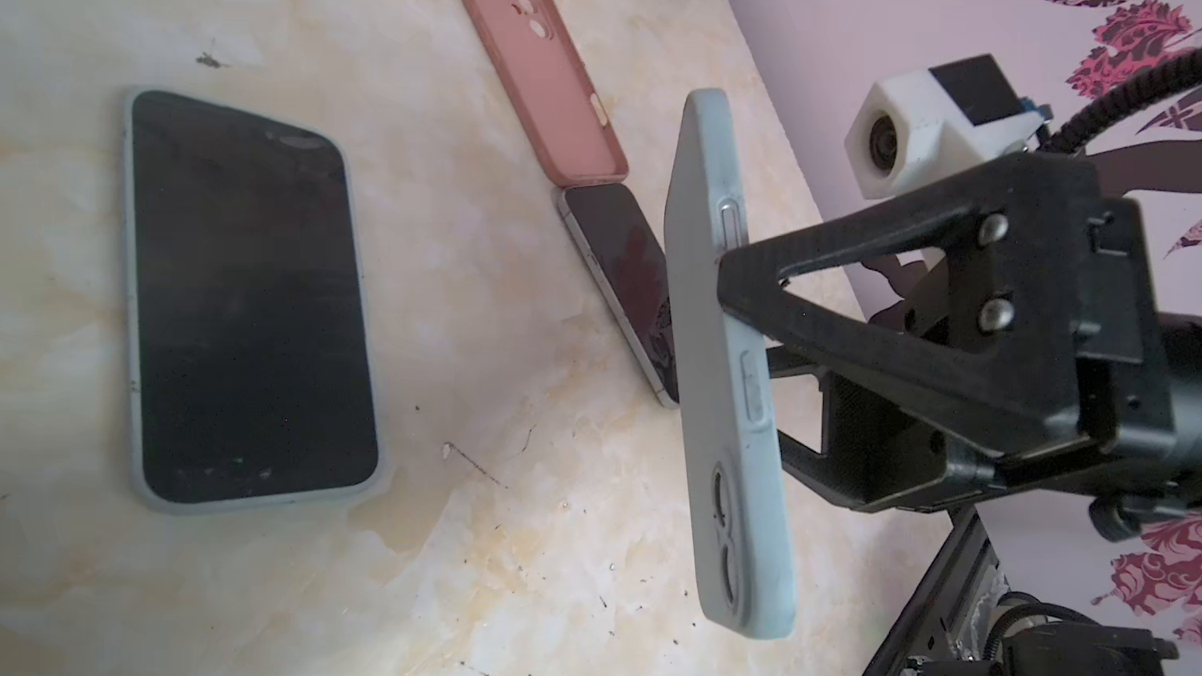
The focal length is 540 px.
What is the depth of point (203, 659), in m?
0.166
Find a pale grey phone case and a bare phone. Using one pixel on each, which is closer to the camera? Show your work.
Pale grey phone case: pixel (730, 387), depth ≈ 14.0 cm
Bare phone: pixel (620, 271), depth ≈ 34.2 cm
Comparison: 14.0 < 34.2
Closer: pale grey phone case
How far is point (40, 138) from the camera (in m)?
0.180
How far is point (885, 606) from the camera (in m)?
0.440
